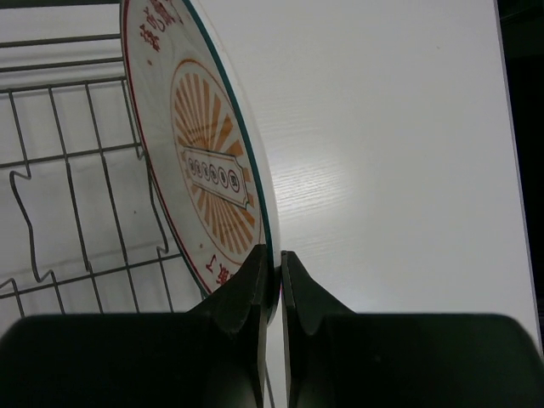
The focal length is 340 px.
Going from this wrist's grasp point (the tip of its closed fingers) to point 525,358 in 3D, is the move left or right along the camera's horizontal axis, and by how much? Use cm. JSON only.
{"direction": "right", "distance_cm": 2.6}

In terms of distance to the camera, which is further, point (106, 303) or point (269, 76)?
point (269, 76)

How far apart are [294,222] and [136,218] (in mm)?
159

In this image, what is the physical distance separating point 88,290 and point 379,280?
306 mm

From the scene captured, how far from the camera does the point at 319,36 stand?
1.195 ft

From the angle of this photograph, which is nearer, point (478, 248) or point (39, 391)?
point (39, 391)

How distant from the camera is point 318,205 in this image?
36.8 cm

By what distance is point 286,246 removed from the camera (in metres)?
0.360

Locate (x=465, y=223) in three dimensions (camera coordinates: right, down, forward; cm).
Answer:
(23.5, 2.0, 41.7)

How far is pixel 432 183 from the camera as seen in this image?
1.325 feet

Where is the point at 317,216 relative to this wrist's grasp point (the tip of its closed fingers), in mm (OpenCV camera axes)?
(46, -13, 219)

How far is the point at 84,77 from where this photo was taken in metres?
0.307

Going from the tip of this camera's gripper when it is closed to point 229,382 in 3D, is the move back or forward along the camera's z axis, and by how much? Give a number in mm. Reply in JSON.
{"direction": "back", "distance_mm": 93}

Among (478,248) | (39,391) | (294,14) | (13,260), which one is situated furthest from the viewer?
(478,248)

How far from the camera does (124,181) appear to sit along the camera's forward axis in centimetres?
31.6

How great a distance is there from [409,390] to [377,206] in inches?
14.65

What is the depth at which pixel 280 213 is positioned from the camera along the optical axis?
0.357 m

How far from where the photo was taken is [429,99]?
40.0cm

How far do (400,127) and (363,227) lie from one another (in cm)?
12.5

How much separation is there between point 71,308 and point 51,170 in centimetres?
12.9

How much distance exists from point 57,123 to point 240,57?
0.186 meters

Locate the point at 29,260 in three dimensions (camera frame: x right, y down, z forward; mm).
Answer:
(-226, 48, 300)

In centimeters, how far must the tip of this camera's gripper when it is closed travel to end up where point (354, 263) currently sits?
25.2

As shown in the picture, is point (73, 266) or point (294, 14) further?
point (294, 14)

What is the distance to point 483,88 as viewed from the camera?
419 millimetres

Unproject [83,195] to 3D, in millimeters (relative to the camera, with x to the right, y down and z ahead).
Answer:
(-181, -12, 308)

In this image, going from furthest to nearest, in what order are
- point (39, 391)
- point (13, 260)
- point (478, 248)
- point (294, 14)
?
point (478, 248) → point (294, 14) → point (13, 260) → point (39, 391)
